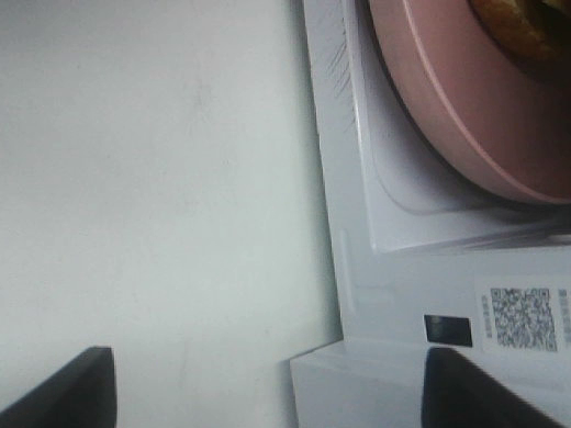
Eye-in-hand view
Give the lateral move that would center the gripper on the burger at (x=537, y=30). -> 5.5 inches right
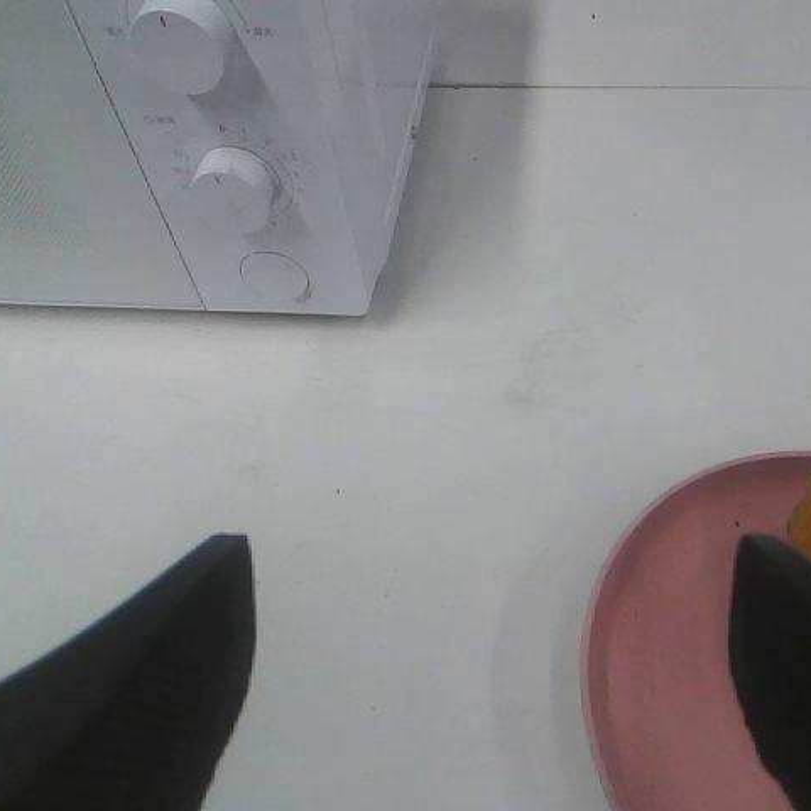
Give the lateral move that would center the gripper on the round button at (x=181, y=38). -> 4.4 inches left
